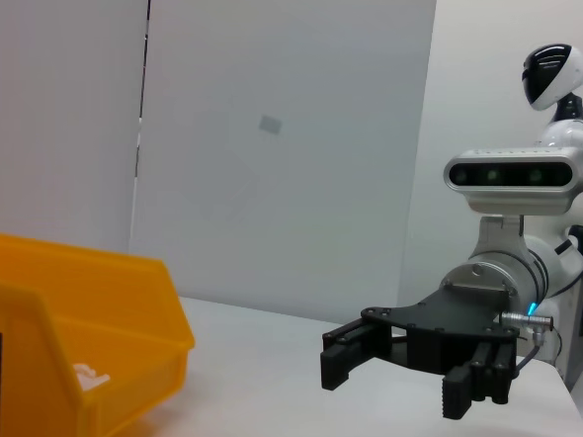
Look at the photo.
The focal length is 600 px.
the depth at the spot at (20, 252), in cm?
50.5 centimetres
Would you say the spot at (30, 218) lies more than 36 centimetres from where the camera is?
yep
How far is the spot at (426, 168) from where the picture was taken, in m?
2.195 metres
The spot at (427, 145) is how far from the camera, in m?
2.188 metres
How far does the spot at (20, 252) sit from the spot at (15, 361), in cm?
17.1 centimetres
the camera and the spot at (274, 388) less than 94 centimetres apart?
yep
